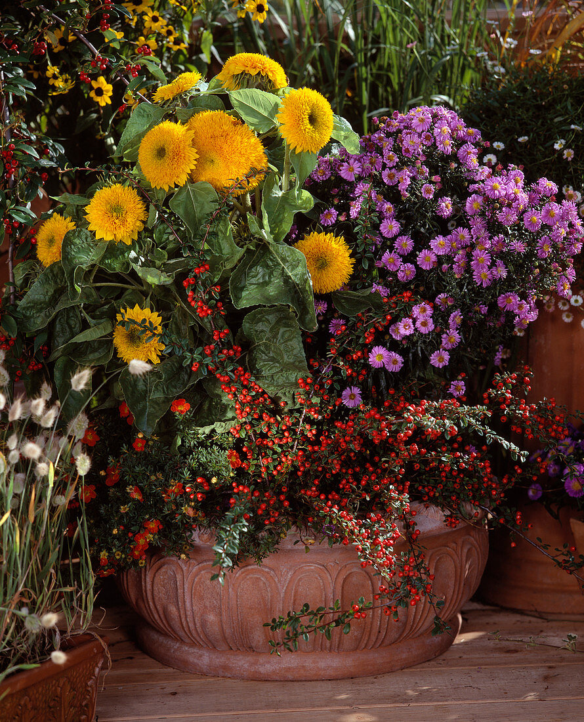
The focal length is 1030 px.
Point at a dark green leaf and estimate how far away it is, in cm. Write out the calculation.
Pixel: (274, 281)
Opposite edges: (239, 264), (313, 301)
Size in pixels = sqrt((313 - 239)^2 + (301 - 264)^2) = 83 px
Physical size: about 11.5 cm
Depth = focal length * physical size / size in pixels = 1030 * 11.5 / 83 = 142.7 cm
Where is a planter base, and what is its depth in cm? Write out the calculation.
Pixel: (295, 661)
Opposite edges: (153, 658), (451, 643)
Size in pixels = sqrt((451 - 153)^2 + (658 - 643)^2) = 298 px
Physical size: about 44.0 cm
Depth = focal length * physical size / size in pixels = 1030 * 44.0 / 298 = 152.1 cm
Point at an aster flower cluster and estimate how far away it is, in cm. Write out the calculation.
Pixel: (446, 241)
Opposite edges: (364, 137), (520, 334)
Size in pixels = sqrt((520 - 364)^2 + (334 - 137)^2) = 251 px
Physical size: about 38.7 cm
Depth = focal length * physical size / size in pixels = 1030 * 38.7 / 251 = 158.8 cm
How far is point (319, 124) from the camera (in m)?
1.373
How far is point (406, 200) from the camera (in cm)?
157.2
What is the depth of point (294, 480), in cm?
149.7
